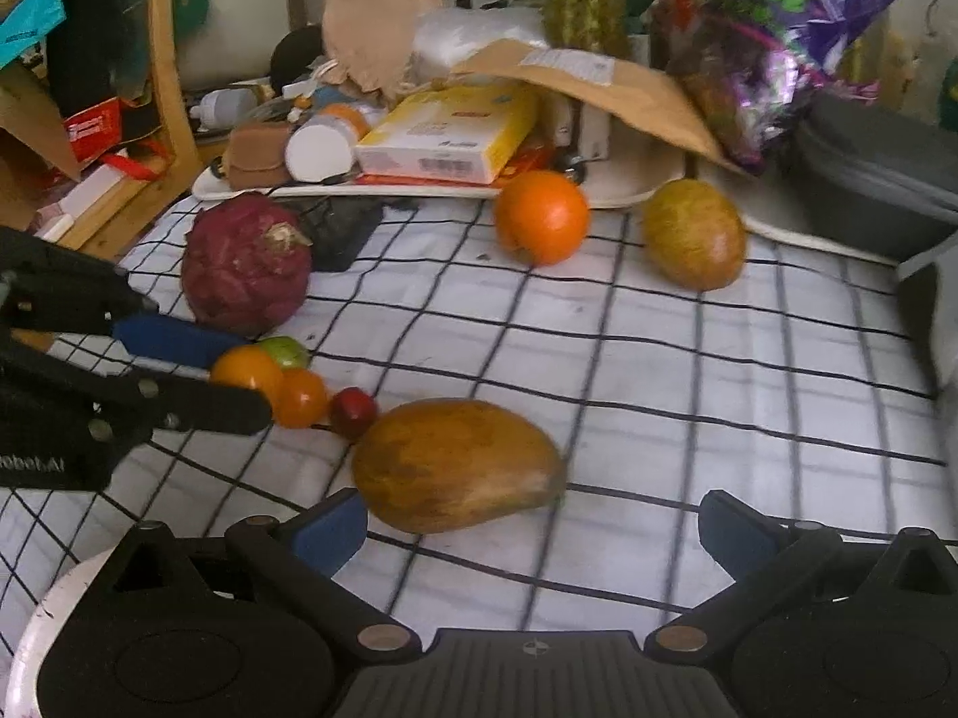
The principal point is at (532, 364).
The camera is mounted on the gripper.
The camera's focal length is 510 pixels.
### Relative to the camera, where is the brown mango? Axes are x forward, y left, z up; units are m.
[0.164, 0.025, -0.031]

